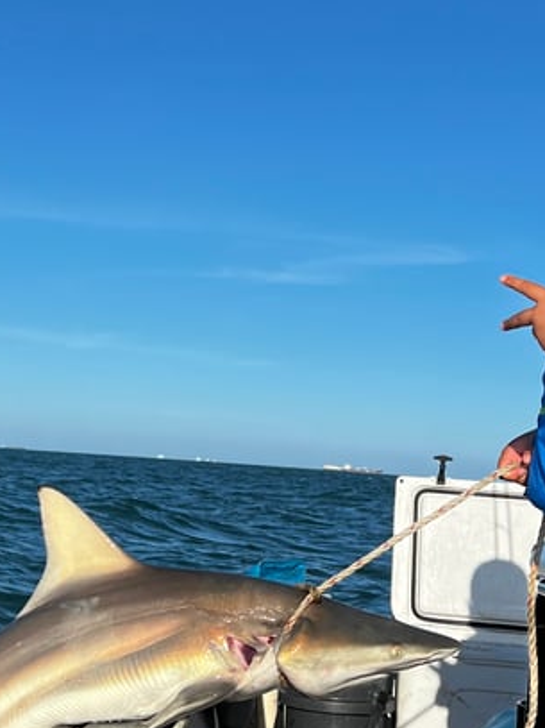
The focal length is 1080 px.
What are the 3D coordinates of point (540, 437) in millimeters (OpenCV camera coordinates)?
(518, 140, 2116)

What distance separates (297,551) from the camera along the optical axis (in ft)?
51.6

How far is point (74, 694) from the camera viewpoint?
2.57 meters

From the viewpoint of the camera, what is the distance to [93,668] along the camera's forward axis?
8.49ft

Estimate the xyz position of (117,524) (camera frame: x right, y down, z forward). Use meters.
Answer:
(-2.41, 2.48, 16.83)

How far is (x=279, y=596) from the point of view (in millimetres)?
2844

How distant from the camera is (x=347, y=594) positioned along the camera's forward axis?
10.8 m

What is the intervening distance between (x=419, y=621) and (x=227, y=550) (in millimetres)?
10085

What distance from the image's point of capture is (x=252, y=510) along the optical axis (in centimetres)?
2713

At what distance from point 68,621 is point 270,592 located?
52cm

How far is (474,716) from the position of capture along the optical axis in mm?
4582

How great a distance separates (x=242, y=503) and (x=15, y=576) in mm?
18350

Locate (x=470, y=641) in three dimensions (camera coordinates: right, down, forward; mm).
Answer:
(859, 1199, 4782)

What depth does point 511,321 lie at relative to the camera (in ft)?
6.24

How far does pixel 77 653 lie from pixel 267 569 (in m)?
2.11

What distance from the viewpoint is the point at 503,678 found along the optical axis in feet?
15.1
